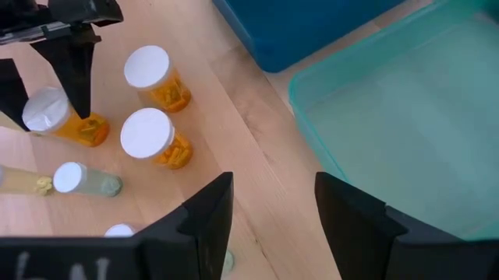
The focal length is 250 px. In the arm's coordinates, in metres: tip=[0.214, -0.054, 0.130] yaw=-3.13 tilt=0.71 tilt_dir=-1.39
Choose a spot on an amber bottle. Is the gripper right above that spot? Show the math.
Amber bottle: pixel (74, 128)
Going straight down, the gripper lands at: (281, 208)
Gap right in the picture ≈ -0.197 m
Gap up in the picture ≈ 0.074 m
Picture right, in the arm's axes = (cos(yaw), sin(yaw)) = (cos(-3.13), sin(-3.13)) = (-1.000, -0.012)
Picture up, in the arm's axes = (-sin(yaw), cos(yaw)) = (0.012, -1.000)
Move = gap right × picture right + gap up × picture up = -0.197 × (-1.000, -0.012) + 0.074 × (0.012, -1.000) = (0.198, -0.072) m
New position = tip + move = (0.214, -0.054) + (0.198, -0.072) = (0.412, -0.126) m
Distance to move = √(0.198² + (-0.072)²) = 0.211 m
Lined up (within 0.02 m)? 0.211 ≥ 0.02, so no
